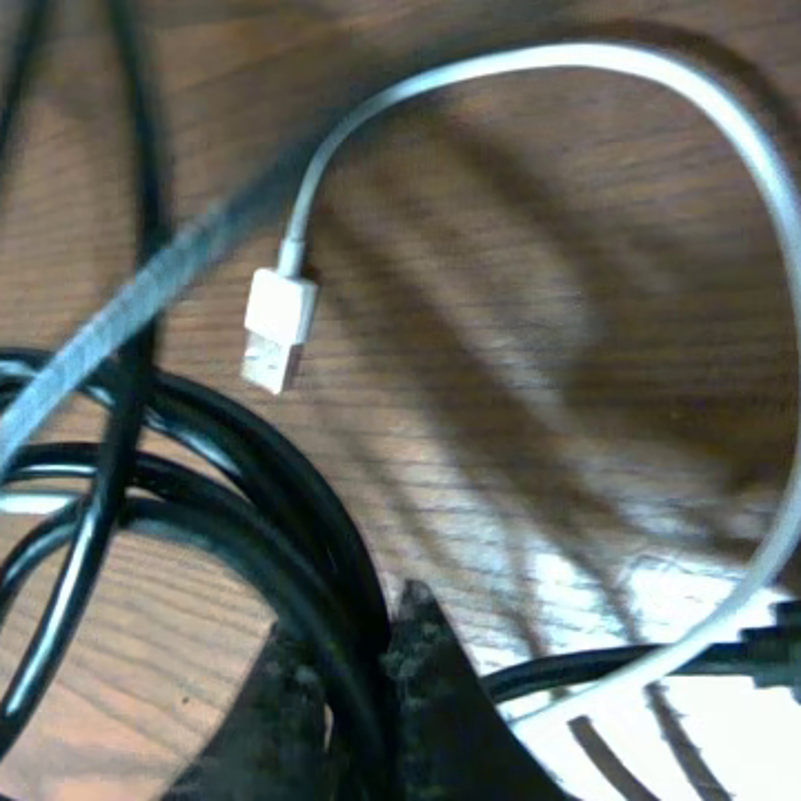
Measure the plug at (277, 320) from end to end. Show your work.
Physical span ≈ 2.7 cm
Endpoints: (263, 388), (287, 277)
Span in the image = sqrt((287 - 263)^2 + (388 - 277)^2) = 114 px
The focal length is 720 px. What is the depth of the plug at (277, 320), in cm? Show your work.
Distance = focal length * physical span / span in the image = 720 * 2.7 / 114 = 17.1 cm
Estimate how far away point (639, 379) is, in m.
0.120
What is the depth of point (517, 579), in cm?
13.7
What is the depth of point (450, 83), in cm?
13.4
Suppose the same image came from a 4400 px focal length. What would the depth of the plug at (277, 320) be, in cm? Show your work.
Distance = focal length * physical span / span in the image = 4400 * 2.7 / 114 = 104.2 cm
